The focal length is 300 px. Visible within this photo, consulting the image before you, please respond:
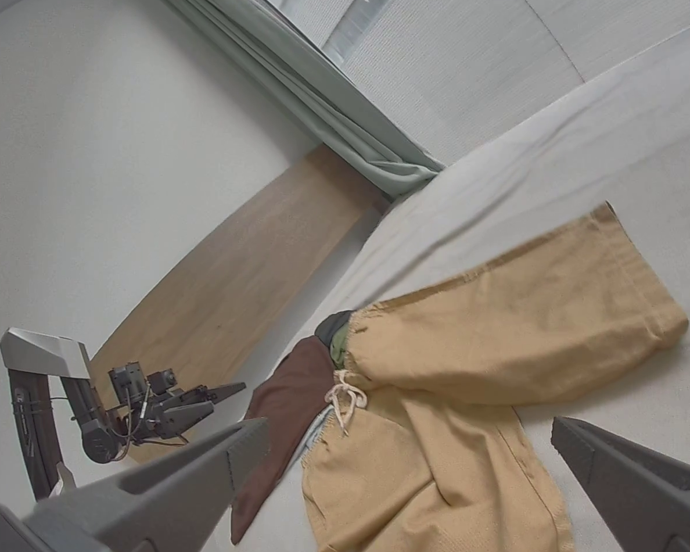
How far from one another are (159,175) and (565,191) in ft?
4.366

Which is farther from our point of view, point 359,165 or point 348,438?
point 359,165

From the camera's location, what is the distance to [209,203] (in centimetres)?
116.7

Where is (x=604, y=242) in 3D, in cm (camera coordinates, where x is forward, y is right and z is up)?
(24.8, 27.7, 3.6)

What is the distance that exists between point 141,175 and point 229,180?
1.173 ft

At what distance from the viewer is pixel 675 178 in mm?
203

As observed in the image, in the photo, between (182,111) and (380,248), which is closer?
(380,248)

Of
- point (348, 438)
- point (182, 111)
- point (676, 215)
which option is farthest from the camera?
point (182, 111)

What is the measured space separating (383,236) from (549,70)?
0.866 meters

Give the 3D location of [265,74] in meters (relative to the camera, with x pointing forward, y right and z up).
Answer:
(1.254, -0.404, 0.920)

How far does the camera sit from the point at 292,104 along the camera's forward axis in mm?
1273

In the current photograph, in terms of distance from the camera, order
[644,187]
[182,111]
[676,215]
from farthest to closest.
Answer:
1. [182,111]
2. [644,187]
3. [676,215]

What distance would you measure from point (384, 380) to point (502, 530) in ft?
0.758

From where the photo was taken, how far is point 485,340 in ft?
1.008

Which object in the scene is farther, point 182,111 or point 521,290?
point 182,111

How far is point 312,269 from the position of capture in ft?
4.032

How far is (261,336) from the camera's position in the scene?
3.497 feet

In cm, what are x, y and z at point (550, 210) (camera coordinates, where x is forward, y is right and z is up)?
(38.3, 30.9, 10.2)

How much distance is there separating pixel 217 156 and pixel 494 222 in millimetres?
1170

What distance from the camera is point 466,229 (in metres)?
0.580

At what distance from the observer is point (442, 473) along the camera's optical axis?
0.229 m

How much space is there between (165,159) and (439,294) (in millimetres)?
1211

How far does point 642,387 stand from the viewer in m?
0.140
